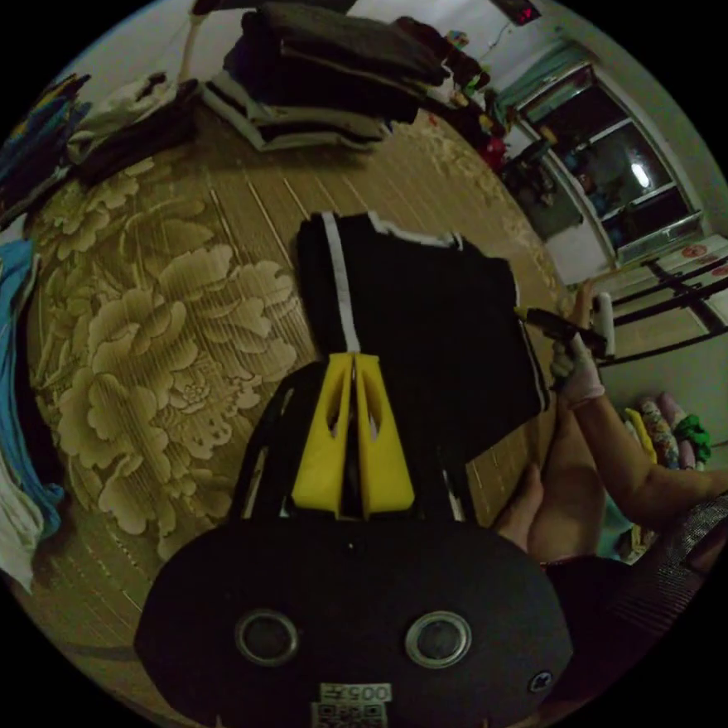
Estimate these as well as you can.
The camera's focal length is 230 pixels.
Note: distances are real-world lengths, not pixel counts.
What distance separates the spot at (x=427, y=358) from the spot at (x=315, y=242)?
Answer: 21.1 cm
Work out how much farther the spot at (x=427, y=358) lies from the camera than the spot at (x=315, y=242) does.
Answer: 4.1 cm
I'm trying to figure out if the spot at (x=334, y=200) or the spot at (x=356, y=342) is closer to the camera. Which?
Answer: The spot at (x=356, y=342)
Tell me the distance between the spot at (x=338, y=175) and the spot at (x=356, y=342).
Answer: 32.2 cm
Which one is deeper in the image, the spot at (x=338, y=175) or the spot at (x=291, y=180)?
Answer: The spot at (x=338, y=175)
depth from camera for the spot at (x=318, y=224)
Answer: 26.9 cm
